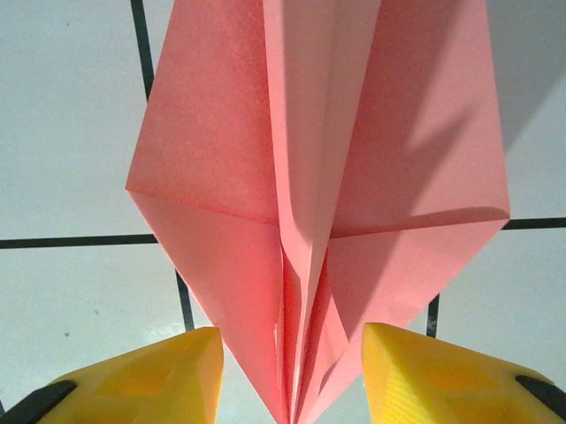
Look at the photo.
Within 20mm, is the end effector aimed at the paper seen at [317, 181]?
No
